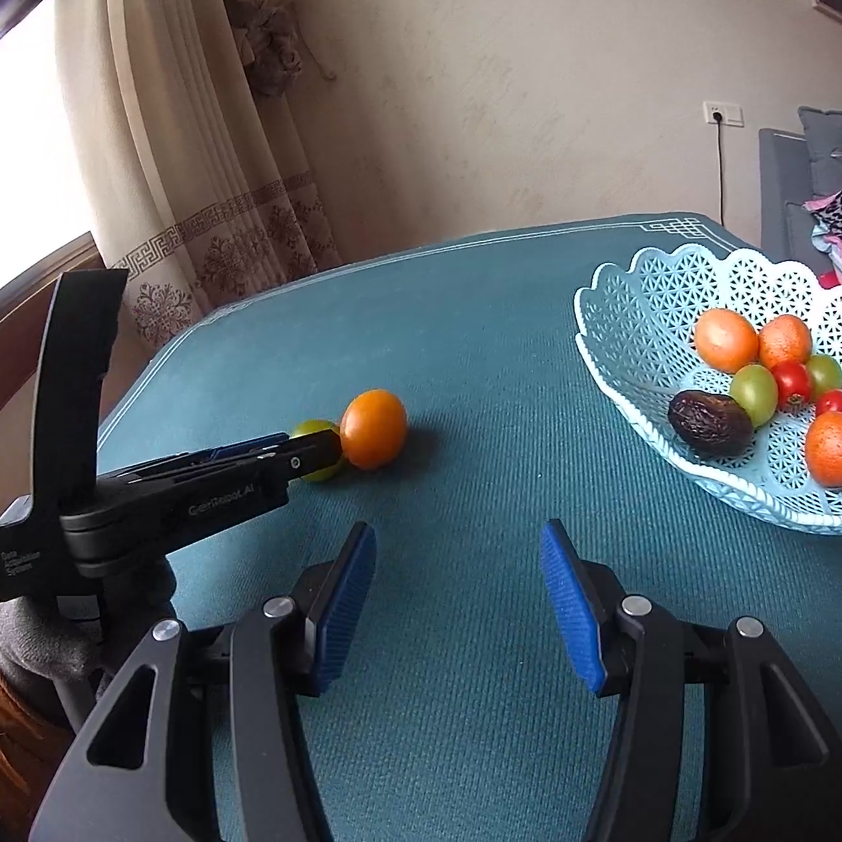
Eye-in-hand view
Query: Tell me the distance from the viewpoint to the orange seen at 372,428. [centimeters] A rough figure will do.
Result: Approx. 20 centimeters.
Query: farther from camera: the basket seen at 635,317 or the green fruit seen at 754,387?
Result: The basket.
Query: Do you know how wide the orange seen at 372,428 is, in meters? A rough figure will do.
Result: Approx. 0.04 meters.
